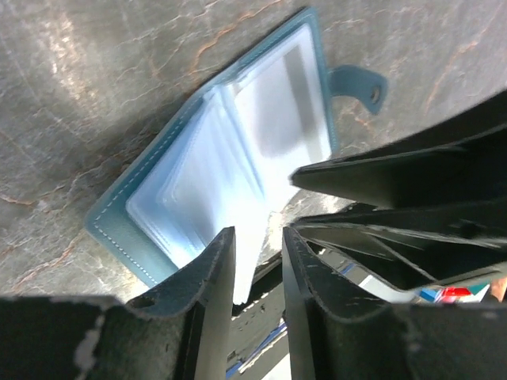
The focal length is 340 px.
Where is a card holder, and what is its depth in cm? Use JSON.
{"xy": [270, 94], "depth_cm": 18.4}
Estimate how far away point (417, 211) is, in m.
0.157
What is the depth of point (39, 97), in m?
0.113
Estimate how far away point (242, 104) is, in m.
0.172
